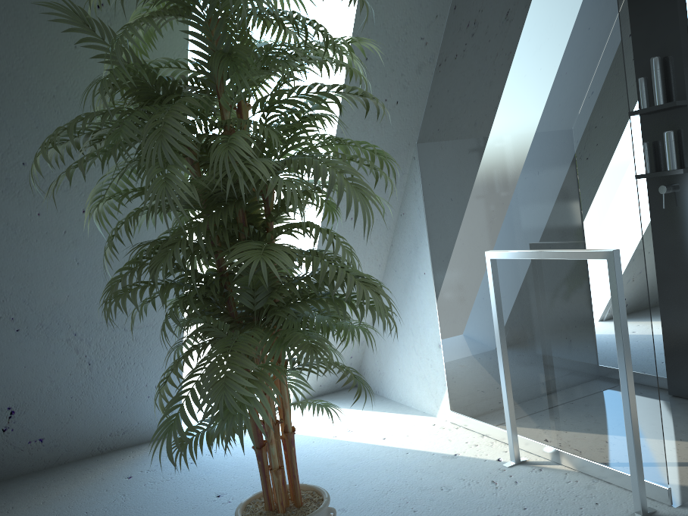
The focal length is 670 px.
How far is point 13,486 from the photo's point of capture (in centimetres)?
322

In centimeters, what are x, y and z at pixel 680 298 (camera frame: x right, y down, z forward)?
(156, 19, 313)

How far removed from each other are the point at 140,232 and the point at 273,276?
117 centimetres

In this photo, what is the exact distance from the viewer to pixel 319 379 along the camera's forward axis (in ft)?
13.1

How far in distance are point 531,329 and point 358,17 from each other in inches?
55.6

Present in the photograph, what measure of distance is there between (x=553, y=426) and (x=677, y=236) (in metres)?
1.13

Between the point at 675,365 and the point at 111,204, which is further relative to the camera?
the point at 675,365

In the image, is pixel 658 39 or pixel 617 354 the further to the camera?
pixel 658 39

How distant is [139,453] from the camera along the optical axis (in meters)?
3.46

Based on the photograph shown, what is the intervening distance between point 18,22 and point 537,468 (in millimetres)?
2431

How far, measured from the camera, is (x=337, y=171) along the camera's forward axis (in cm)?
177

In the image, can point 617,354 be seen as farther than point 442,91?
No

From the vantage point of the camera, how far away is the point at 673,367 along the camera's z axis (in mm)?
3218

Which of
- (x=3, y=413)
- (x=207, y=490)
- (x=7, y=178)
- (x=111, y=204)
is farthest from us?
(x=3, y=413)

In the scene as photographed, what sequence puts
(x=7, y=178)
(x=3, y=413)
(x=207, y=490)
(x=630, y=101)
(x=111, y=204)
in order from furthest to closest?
(x=630, y=101), (x=3, y=413), (x=207, y=490), (x=7, y=178), (x=111, y=204)

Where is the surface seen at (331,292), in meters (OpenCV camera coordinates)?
(-0.03, 0.09, 1.69)

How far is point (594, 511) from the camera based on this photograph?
2.22 meters

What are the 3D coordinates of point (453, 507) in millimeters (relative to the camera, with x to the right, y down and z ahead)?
(389, 887, 2391)

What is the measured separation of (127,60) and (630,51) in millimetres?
2467

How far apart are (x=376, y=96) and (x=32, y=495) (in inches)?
93.8

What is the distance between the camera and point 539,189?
2.51 metres

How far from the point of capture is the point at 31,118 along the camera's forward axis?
7.65 ft

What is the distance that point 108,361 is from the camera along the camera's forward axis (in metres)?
3.17
